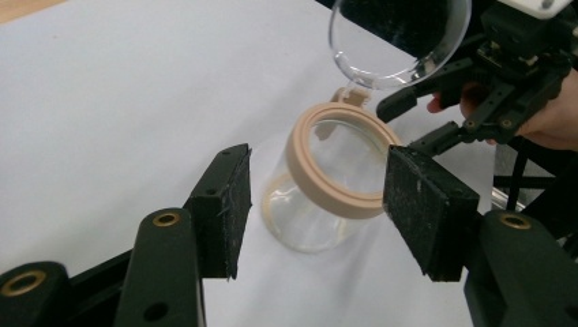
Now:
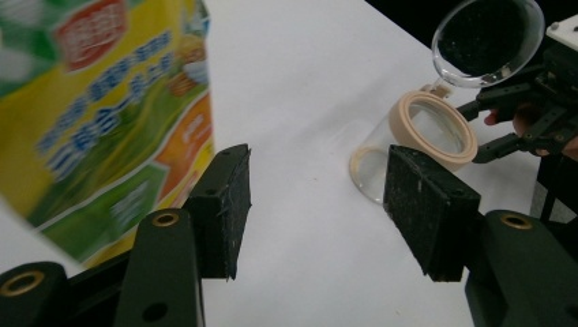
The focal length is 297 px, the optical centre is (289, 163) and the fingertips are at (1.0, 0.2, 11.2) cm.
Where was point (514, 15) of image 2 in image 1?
out of view
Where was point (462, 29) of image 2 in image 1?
[367, 9]
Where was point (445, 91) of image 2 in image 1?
[361, 97]
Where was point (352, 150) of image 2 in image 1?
[263, 184]
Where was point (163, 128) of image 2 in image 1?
out of view
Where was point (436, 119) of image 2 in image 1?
[357, 132]
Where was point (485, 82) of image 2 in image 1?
[405, 82]
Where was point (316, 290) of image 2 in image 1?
out of view
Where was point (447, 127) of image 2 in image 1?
[370, 139]
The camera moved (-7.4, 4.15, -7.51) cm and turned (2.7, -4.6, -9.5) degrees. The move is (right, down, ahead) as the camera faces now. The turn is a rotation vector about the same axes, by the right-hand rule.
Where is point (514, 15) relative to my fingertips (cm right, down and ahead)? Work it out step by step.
In image 1: out of view, so can't triangulate
Depth by eye ≈ 23.5 cm
Right of the camera ≈ 18.0 cm
Down from the camera ≈ -11.9 cm
Offset = (right, down, depth) − fingertips = (18.0, -11.9, 23.5) − (1.0, 0.2, 11.2) = (17.0, -12.1, 12.3) cm
Between the fingers? no
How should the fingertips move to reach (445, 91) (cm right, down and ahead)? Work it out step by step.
In image 1: (361, 97)
Lens distortion: small
Without the rotation = (361, 97) rotated by (-2.7, 4.6, 9.5) degrees = (395, 125)
Disparity in x = 395 − 445 = -50 px
Pixels from centre = 395 − 289 = 106 px
Depth = (focal length × move right − pixels from centre × move ahead) ÷ disparity = (297 × (-7.4) − 106 × (-7.51)) ÷ (-50) = (-2197.8 − (-796.06)) ÷ (-50) = -1401.74 ÷ (-50) = 28.0 cm
Right of the camera = (x − centre x) × depth ÷ focal length = (445 − 289) × 28.0 ÷ 297 = 14.7 cm
Down from the camera = (y − centre y) × depth ÷ focal length = (91 − 163) × 28.0 ÷ 297 = -6.8 cm
Offset = (right, down, depth) − fingertips = (14.7, -6.8, 28.0) − (1.0, 0.2, 11.2) = (13.7, -7.0, 16.8) cm
Between the fingers? no
